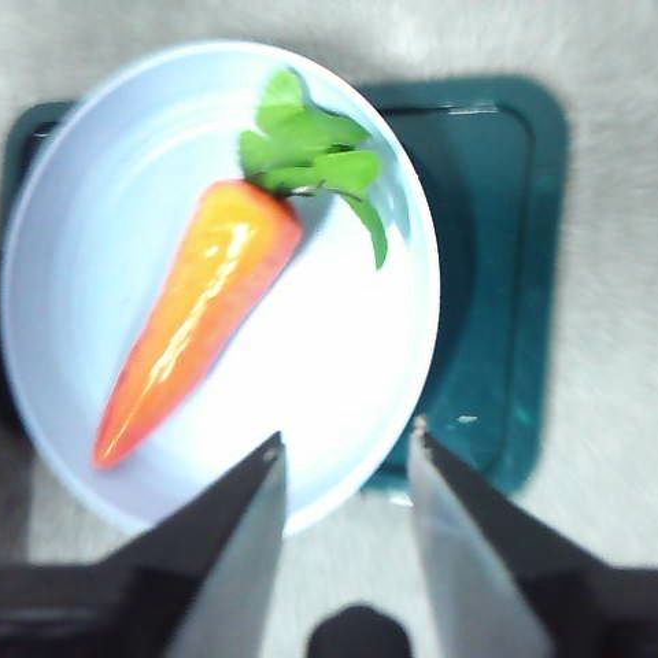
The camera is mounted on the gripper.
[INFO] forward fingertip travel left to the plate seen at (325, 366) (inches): 5
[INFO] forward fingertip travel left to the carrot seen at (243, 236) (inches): 4
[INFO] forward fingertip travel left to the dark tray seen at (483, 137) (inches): 5
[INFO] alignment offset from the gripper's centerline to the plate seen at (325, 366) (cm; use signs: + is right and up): [-1, -3]
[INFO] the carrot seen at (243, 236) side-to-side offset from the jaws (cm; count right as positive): -4
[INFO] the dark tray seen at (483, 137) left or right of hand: right
